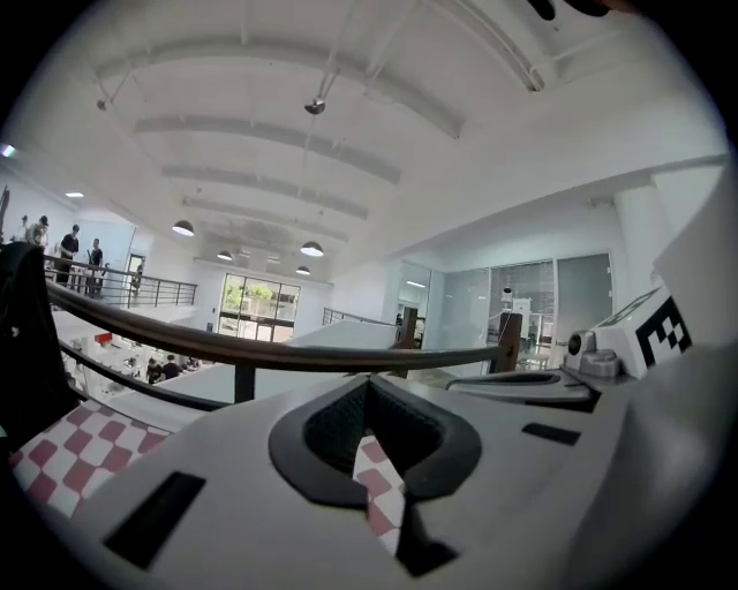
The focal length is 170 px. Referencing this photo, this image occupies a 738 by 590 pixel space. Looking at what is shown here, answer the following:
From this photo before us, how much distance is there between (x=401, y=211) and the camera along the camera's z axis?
277.7 cm

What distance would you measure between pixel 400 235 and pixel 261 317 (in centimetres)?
559.5

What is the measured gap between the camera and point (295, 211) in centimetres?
422.1

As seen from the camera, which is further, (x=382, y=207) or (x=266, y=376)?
(x=382, y=207)

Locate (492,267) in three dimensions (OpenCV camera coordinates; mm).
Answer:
(2434, -494, 2938)

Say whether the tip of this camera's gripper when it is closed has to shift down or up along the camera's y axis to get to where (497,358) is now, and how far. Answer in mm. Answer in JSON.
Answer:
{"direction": "down", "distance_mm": 389}

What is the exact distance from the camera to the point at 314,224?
15.794 ft

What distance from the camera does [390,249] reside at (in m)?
2.888

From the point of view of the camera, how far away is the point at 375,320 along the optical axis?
341.3 centimetres

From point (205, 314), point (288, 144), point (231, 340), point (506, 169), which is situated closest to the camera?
point (231, 340)

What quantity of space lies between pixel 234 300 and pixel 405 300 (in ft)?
19.709

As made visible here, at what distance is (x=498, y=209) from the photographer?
1.244 m

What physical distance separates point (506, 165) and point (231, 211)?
5.973 m

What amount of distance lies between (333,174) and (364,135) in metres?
1.081

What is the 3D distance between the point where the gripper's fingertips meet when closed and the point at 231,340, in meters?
0.482

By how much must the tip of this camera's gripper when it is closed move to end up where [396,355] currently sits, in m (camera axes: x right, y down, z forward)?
(0.095, 0.172, 0.492)

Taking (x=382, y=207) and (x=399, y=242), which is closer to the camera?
(x=399, y=242)

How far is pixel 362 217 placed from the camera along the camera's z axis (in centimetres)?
408.7

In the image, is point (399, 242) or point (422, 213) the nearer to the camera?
point (422, 213)

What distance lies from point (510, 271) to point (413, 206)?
2101 millimetres

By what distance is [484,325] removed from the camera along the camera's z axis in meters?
2.902

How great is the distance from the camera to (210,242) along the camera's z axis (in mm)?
5066

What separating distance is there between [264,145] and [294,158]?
595 mm

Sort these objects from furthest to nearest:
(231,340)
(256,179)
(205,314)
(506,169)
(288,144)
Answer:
(205,314) > (256,179) > (288,144) > (506,169) > (231,340)

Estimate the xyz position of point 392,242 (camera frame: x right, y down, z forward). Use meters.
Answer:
(0.425, -0.864, 2.870)

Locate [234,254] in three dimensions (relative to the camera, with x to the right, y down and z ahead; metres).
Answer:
(-4.864, -1.440, 5.393)

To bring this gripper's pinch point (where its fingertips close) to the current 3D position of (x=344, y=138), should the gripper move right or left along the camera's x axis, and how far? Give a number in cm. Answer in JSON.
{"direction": "left", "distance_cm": 36.8}
